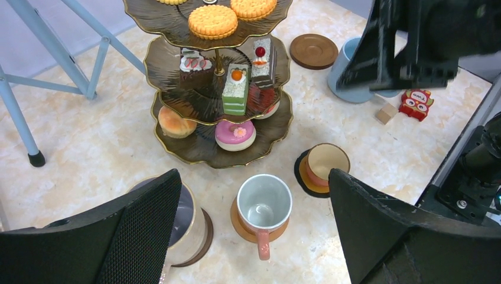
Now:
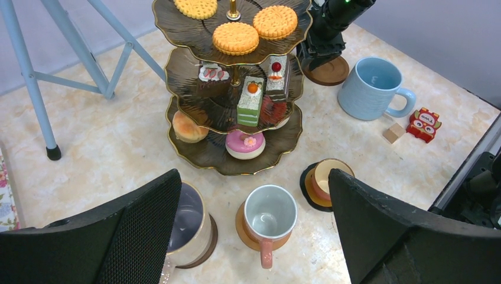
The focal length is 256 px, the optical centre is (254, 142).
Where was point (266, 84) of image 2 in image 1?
[251, 70]
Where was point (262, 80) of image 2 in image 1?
[246, 66]
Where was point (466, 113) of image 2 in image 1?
[458, 88]
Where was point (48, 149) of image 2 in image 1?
[30, 156]
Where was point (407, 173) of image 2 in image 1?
[402, 153]
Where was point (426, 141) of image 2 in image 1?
[420, 119]
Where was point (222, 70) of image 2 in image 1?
[204, 59]
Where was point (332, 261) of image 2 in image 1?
[331, 248]
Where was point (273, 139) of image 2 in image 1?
[263, 128]
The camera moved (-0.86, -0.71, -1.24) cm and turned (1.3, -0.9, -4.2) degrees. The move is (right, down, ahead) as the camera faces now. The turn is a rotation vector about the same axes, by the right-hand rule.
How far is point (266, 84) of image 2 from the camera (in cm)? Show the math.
Match in image 1: (251, 70)
Lens distortion: small
Without the rotation = (251, 70) rotated by (-1.3, 0.9, 4.2) degrees = (260, 76)
Parallax in y = 76 - 84 = -8 px, too small to triangulate
Depth by eye ≈ 36.5 cm
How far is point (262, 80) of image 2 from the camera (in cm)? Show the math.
Match in image 1: (246, 66)
Lens distortion: small
Without the rotation = (246, 66) rotated by (-1.3, 0.9, 4.2) degrees = (255, 72)
Parallax in y = 72 - 80 = -8 px, too small to triangulate
Depth by eye ≈ 35.9 cm
